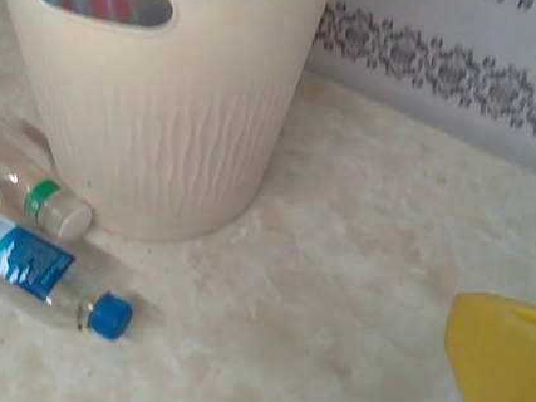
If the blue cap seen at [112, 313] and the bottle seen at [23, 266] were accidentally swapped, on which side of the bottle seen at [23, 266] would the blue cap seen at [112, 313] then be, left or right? left
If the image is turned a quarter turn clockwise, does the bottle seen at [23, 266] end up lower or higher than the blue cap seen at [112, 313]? higher
